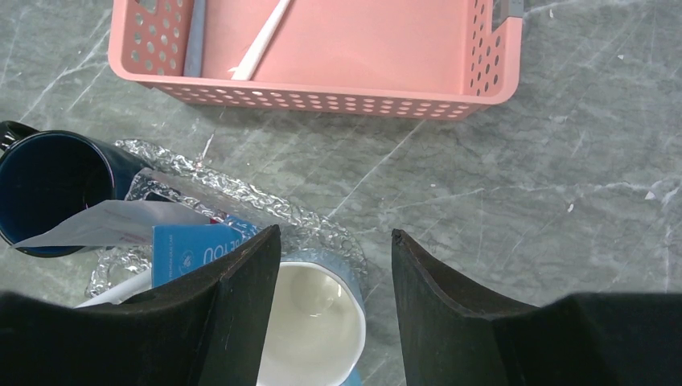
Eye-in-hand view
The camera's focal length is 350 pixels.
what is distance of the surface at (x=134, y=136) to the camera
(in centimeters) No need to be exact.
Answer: approximately 33 cm
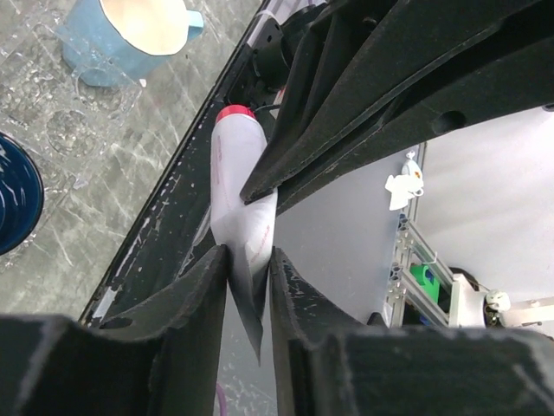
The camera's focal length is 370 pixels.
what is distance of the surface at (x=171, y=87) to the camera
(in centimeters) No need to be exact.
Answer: approximately 45 cm
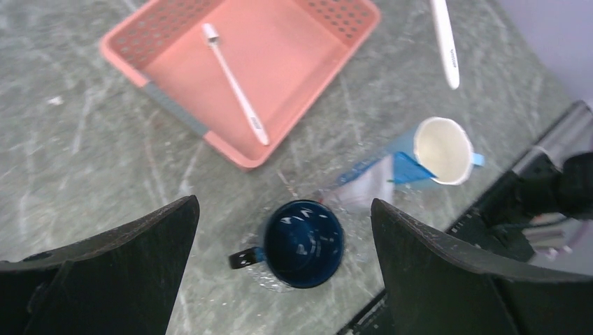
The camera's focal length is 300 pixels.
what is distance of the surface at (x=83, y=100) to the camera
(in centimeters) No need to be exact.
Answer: approximately 37 cm
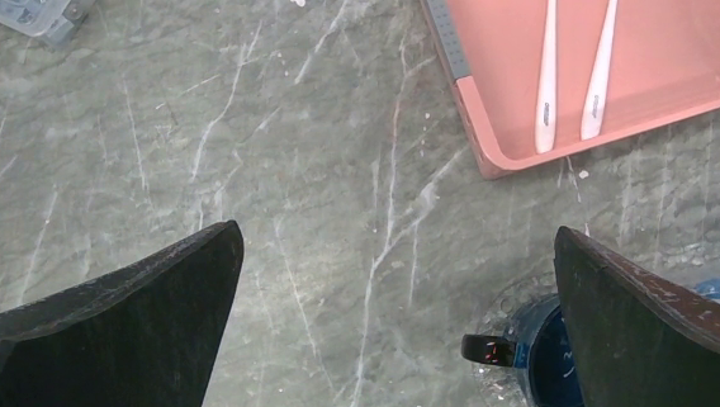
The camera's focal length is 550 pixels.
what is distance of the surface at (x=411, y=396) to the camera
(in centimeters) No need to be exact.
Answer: approximately 38 cm
